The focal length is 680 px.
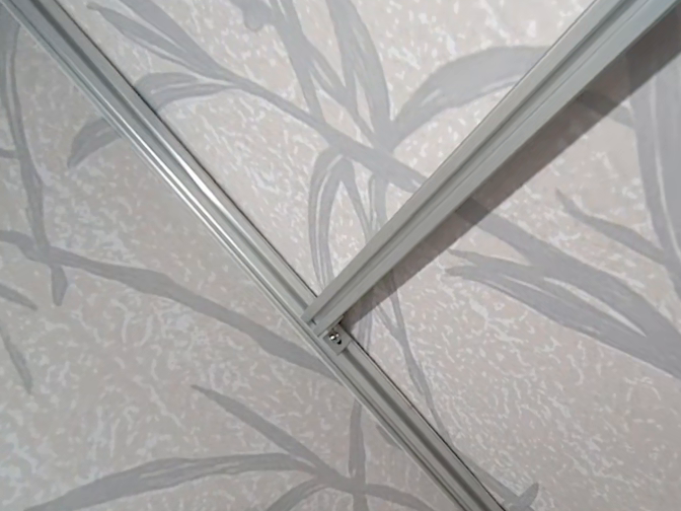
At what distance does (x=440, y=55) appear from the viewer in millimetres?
518

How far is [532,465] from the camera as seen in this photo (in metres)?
0.714

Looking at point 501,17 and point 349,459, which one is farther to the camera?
point 349,459

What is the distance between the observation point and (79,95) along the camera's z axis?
84.4 cm

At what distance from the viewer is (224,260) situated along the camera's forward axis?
0.830 metres

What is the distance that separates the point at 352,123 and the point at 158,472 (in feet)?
1.263

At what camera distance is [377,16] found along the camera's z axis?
1.776ft

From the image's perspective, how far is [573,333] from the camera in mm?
566

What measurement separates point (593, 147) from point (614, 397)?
0.224 m

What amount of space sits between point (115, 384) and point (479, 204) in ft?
1.375

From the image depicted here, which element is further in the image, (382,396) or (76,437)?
(382,396)

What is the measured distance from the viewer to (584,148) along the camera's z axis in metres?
0.470

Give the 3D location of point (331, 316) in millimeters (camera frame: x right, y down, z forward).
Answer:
(-6, 67, 750)

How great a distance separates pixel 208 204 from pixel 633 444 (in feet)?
1.712

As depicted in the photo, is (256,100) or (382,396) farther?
(382,396)

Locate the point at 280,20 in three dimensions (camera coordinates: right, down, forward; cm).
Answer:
(-4.4, -17.5, 61.8)

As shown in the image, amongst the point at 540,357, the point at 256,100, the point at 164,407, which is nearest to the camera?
the point at 540,357

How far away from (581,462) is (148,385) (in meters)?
0.459

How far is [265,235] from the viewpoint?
0.823 meters

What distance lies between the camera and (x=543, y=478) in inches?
28.00

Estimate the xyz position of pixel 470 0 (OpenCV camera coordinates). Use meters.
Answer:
(0.090, -0.154, 0.477)

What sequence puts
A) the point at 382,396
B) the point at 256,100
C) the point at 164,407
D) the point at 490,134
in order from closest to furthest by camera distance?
1. the point at 490,134
2. the point at 256,100
3. the point at 164,407
4. the point at 382,396

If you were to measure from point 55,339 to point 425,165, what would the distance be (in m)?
0.414
